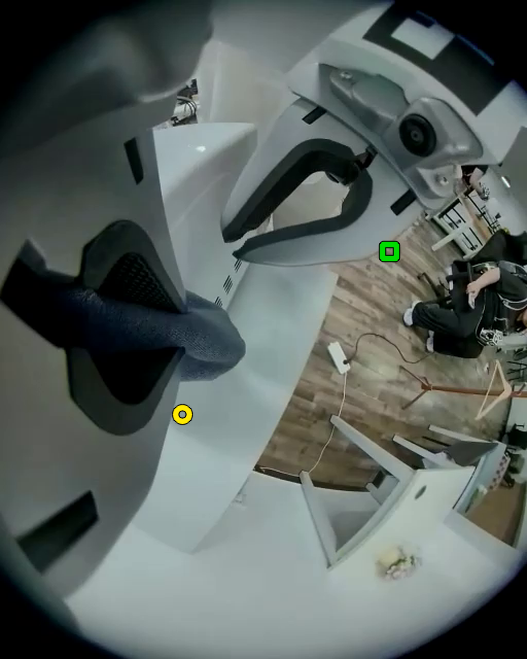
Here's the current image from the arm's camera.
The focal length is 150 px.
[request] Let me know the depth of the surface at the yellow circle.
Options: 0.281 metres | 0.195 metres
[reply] 0.281 metres
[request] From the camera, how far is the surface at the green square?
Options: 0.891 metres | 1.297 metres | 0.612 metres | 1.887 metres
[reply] 1.297 metres
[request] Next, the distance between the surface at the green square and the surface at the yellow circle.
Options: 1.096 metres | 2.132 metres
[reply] 2.132 metres
